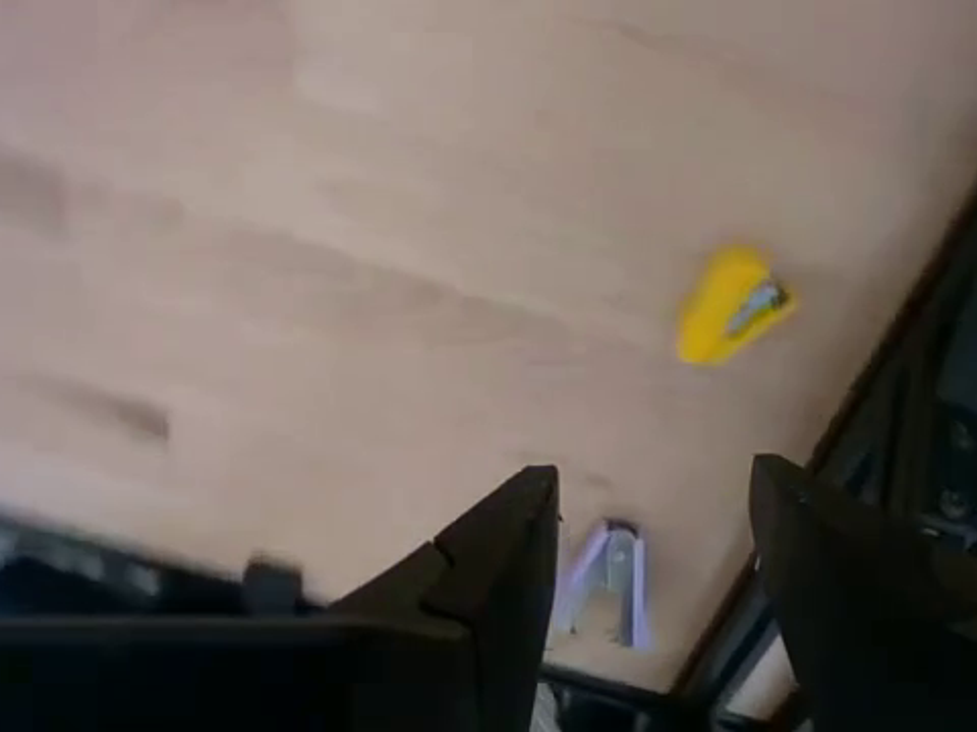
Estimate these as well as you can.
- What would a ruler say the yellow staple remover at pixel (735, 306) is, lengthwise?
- 41 mm
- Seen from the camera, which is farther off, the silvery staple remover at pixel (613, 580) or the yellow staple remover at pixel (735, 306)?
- the silvery staple remover
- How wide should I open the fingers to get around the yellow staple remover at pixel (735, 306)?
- 28 mm
